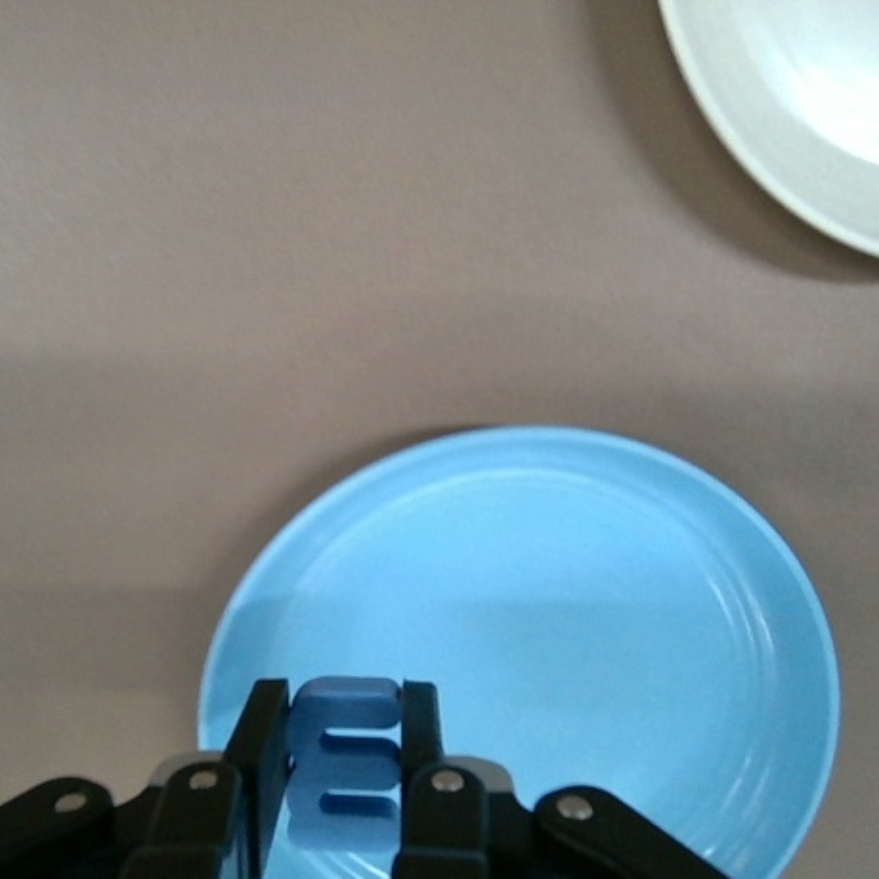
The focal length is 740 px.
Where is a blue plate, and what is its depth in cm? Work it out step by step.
Location: (616, 629)
Edge pixels: (263, 552), (838, 704)
Apparent size = √((838 − 263)² + (704 − 552)²) = 595 px
True size ≈ 18.1 cm
Distance = focal length × true size ÷ apparent size = 740 × 18.1 ÷ 595 = 22.5 cm
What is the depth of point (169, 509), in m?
0.238
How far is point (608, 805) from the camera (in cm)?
11.1
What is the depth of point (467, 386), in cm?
23.2
